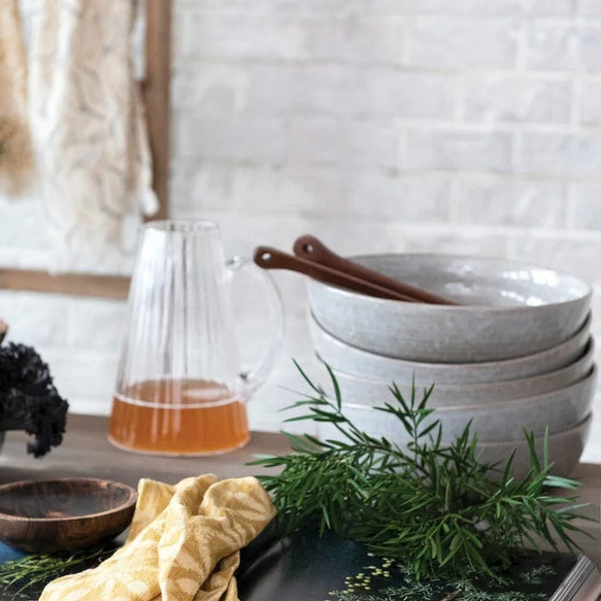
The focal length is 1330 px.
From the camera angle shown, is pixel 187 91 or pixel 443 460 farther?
pixel 187 91

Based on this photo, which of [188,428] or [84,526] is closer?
[84,526]

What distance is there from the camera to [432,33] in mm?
2254

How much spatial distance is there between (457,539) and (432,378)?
0.61ft

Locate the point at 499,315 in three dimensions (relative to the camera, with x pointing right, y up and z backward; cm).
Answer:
(15, -1, -101)

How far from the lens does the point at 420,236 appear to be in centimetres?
232

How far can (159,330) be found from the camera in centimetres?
116

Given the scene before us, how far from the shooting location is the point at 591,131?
2237 millimetres

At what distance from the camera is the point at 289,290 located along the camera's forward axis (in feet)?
7.65

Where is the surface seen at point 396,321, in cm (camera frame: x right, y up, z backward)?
(7, -2, -101)

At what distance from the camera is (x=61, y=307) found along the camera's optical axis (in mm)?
2429

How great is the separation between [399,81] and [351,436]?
4.59ft

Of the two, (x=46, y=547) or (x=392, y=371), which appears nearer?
(x=46, y=547)

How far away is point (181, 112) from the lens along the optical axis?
234 centimetres

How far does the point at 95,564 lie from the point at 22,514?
75 millimetres

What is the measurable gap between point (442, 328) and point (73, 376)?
60.7 inches

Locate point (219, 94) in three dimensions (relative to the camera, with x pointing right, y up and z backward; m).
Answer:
(-0.14, 0.36, -2.33)

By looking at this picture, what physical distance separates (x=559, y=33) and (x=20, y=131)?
3.00 feet

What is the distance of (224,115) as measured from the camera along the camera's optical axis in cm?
233

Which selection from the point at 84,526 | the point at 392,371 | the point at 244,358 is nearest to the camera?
the point at 84,526

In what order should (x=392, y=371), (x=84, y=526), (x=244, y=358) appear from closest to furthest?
1. (x=84, y=526)
2. (x=392, y=371)
3. (x=244, y=358)

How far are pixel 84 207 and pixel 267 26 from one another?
17.4 inches

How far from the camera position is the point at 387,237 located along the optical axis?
2.33 m
